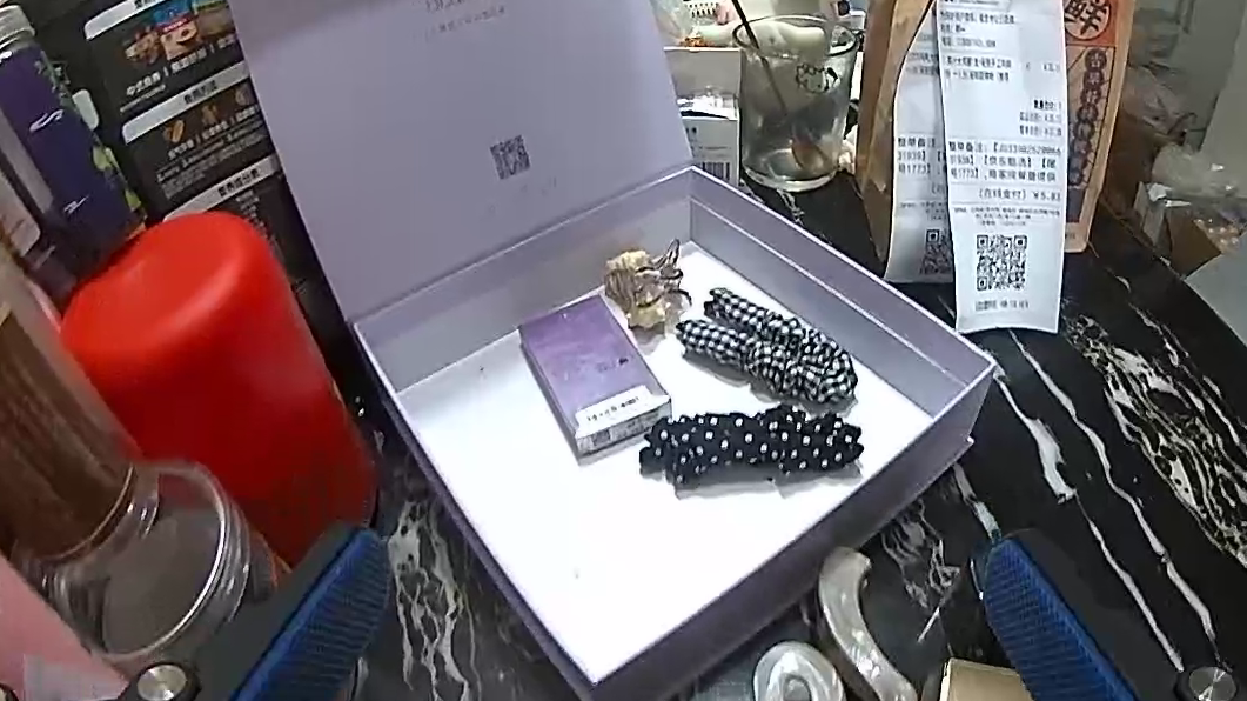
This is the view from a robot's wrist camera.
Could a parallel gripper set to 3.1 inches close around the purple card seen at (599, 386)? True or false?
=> true
